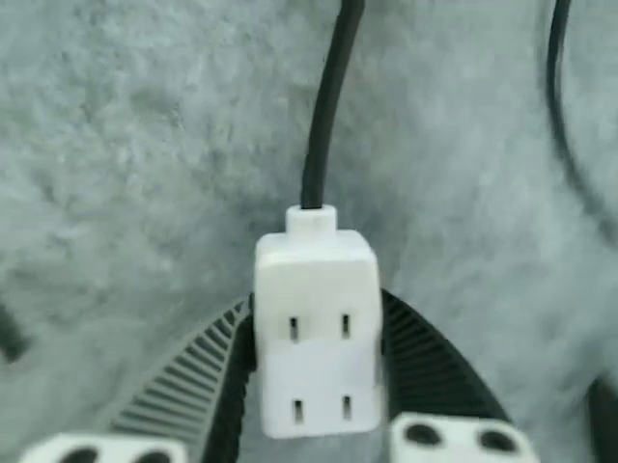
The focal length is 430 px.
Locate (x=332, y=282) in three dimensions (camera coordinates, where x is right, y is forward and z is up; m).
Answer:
(0.006, 0.106, -0.012)

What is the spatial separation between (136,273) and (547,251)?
0.518 feet

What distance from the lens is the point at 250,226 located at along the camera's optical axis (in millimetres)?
143

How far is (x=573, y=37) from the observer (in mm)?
178

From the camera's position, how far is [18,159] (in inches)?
4.83

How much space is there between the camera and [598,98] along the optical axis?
0.183 m

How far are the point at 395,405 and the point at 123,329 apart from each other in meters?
0.090

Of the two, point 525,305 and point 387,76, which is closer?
point 387,76

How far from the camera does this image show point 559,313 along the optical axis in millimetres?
183

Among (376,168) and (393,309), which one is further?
(376,168)

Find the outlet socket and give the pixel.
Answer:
(316,329)

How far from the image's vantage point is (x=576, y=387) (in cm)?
18.8

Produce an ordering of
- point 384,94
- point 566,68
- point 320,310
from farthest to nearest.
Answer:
point 566,68
point 384,94
point 320,310

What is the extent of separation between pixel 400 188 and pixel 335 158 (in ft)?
0.089

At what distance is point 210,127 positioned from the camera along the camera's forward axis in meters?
0.137

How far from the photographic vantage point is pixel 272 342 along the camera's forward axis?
0.107 m

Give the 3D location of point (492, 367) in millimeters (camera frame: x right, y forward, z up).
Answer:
(75, 175, -54)

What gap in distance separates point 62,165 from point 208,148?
0.136 feet
